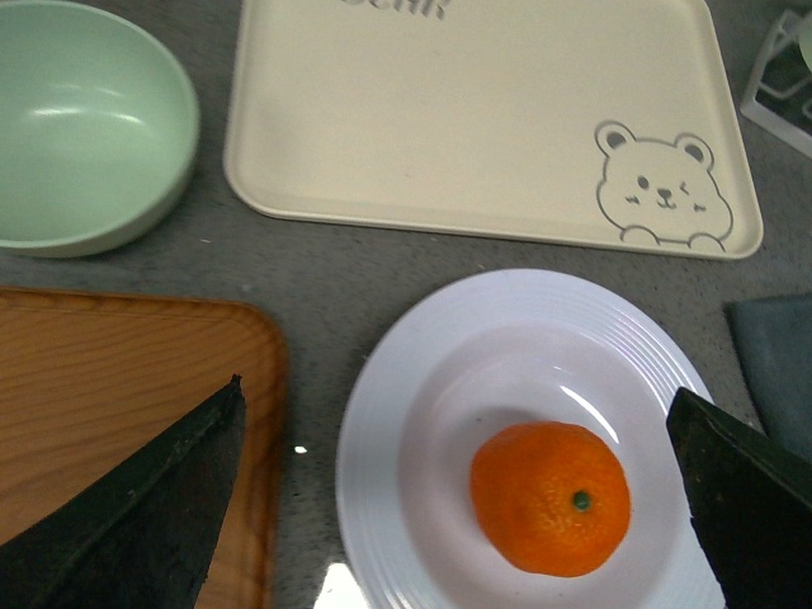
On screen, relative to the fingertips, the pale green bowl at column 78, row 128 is higher.
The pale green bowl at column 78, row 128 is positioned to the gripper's left.
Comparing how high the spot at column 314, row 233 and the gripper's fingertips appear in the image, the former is higher.
